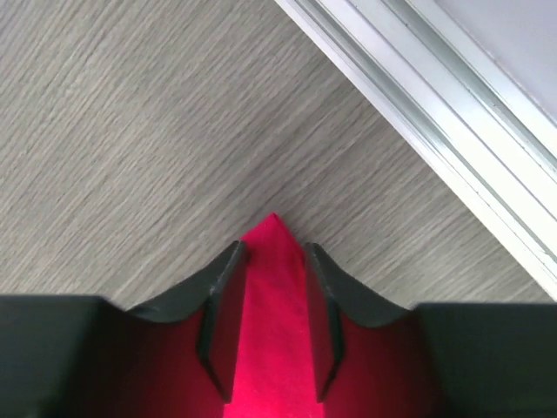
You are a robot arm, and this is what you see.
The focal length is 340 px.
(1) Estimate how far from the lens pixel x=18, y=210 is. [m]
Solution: Roughly 0.180 m.
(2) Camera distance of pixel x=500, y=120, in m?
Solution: I'd estimate 0.138 m.
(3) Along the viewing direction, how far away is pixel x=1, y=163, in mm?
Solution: 178 mm or so.
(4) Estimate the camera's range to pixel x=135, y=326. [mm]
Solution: Approximately 42 mm.
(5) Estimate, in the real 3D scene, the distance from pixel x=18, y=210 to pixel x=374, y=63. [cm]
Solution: Looks like 19.3 cm.
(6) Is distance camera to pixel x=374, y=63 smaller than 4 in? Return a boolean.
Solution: false
